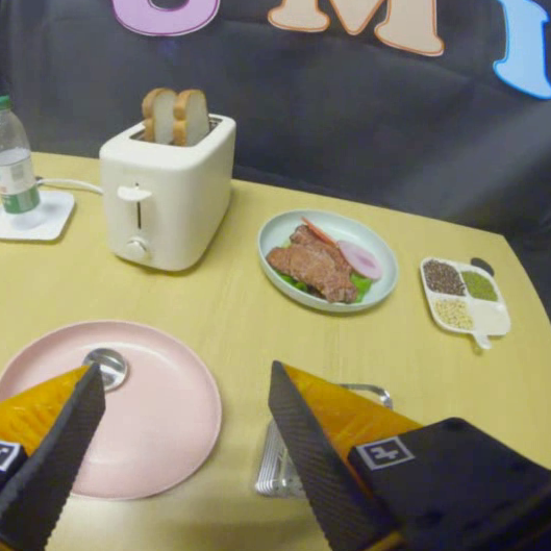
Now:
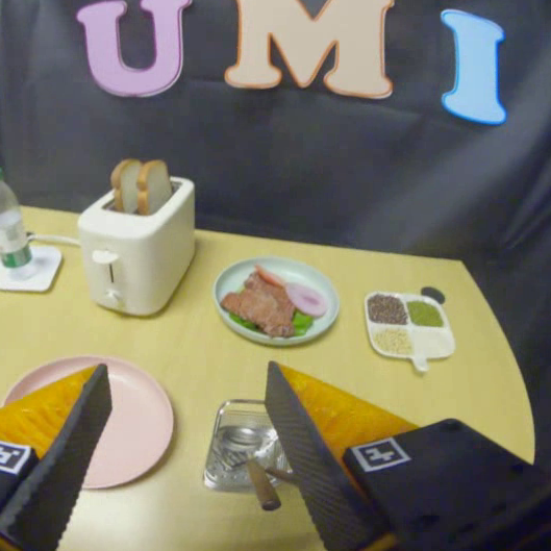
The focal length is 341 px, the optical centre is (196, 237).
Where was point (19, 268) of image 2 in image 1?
[24, 214]
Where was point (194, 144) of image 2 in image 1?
[228, 87]
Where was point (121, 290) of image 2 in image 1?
[149, 237]
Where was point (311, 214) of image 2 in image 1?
[353, 171]
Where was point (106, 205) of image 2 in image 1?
[135, 135]
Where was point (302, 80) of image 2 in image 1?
[351, 28]
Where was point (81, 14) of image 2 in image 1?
out of view
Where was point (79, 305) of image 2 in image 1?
[95, 258]
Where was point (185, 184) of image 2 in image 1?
[226, 121]
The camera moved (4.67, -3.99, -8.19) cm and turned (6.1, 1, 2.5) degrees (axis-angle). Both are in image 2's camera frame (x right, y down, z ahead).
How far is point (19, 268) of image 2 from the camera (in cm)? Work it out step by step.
In image 1: (24, 214)
Lens distortion: too large to triangulate
Estimated depth: about 55.8 cm
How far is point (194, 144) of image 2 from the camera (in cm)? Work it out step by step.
In image 1: (228, 87)
Lens distortion: too large to triangulate
Estimated depth: about 74.2 cm
